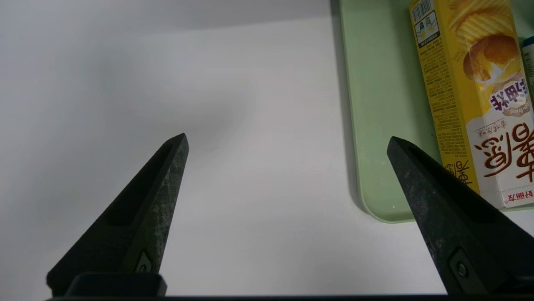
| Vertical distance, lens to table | 289 millimeters |
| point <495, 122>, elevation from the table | 64 millimeters |
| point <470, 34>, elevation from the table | 64 millimeters |
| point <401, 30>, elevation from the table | 0 millimeters |
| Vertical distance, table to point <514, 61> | 63 millimeters |
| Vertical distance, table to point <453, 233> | 210 millimeters |
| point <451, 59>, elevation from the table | 52 millimeters |
